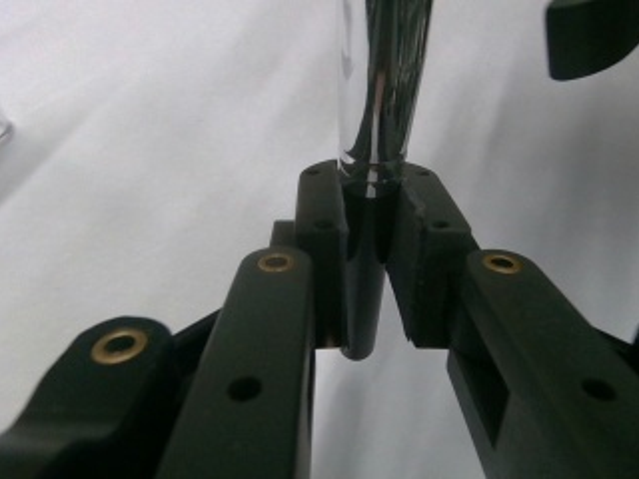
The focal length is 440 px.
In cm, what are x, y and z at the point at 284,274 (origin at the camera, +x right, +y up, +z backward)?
(-0.6, -0.6, -7.7)

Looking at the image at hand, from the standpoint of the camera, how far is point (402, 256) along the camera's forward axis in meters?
0.10

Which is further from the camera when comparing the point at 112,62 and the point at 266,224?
the point at 112,62

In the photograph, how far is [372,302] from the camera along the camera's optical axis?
0.12m

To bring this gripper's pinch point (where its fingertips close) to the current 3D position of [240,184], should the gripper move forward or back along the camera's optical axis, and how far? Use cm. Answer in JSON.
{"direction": "forward", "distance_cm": 8.4}

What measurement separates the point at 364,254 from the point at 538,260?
11.6cm

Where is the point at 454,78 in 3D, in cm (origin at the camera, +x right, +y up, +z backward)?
(7.5, 8.9, -23.6)

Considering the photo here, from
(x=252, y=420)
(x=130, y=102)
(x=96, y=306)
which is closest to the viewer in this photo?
(x=252, y=420)

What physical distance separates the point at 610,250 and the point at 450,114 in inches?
4.00

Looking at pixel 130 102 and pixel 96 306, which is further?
pixel 130 102

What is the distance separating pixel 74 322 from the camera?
15.9 centimetres

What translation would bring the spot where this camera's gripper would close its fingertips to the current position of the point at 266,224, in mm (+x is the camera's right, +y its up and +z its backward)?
(-32, 2, -77)

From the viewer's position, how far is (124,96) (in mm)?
207

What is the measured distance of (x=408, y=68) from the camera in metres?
0.09

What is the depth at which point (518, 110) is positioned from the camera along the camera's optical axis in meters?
0.23

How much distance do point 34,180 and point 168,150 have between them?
5.4 cm

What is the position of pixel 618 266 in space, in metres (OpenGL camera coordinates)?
(0.138, -0.012, -0.193)

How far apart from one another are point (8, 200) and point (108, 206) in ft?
0.12

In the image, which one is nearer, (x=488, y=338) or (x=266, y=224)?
(x=488, y=338)

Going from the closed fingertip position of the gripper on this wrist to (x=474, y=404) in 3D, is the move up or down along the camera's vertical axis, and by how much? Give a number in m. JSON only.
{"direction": "down", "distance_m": 0.034}

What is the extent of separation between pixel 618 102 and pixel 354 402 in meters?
0.23

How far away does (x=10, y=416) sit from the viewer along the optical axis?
14.3cm

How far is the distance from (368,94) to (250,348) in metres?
0.06

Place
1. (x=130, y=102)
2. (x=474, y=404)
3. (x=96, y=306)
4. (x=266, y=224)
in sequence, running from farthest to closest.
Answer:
(x=130, y=102) → (x=266, y=224) → (x=96, y=306) → (x=474, y=404)

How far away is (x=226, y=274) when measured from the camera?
172mm

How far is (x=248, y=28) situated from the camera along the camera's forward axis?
0.775 ft

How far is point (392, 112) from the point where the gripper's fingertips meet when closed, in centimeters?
2.8
